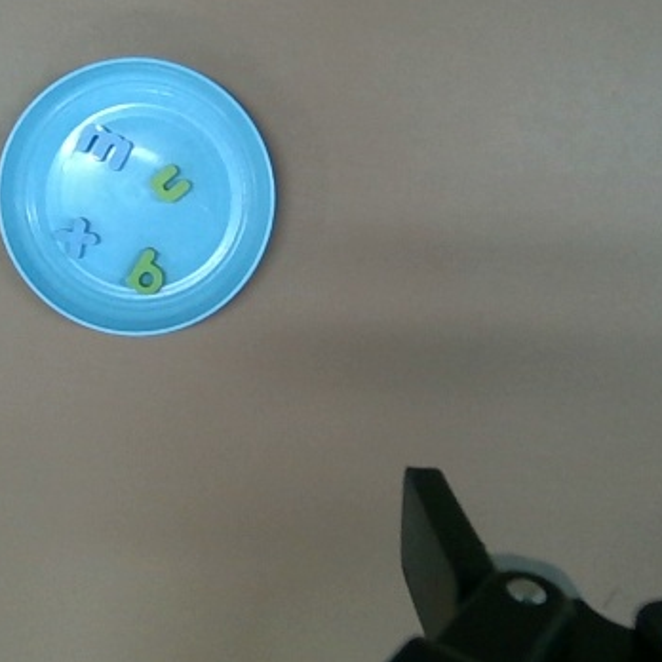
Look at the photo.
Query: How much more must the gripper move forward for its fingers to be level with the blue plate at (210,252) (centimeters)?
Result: roughly 39.1 centimeters
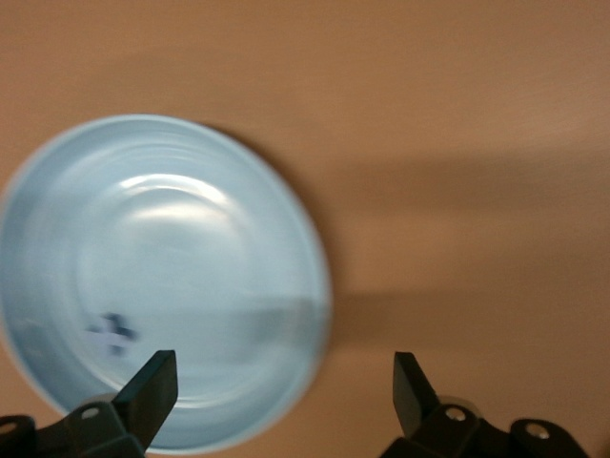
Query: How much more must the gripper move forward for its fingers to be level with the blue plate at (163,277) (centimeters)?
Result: roughly 6.6 centimeters
